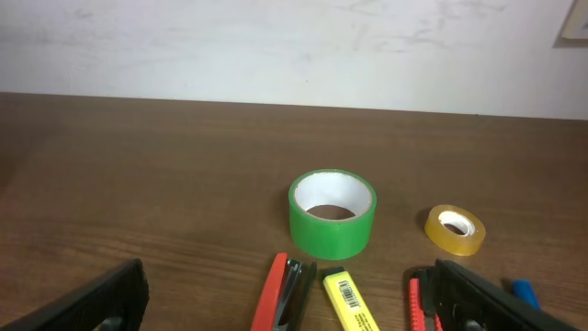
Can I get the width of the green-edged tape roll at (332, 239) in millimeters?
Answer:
Approximately 80 millimetres.
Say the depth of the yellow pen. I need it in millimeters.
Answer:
Approximately 235 millimetres.
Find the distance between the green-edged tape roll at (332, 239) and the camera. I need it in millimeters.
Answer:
Approximately 280 millimetres.
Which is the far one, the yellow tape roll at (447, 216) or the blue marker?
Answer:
The yellow tape roll.
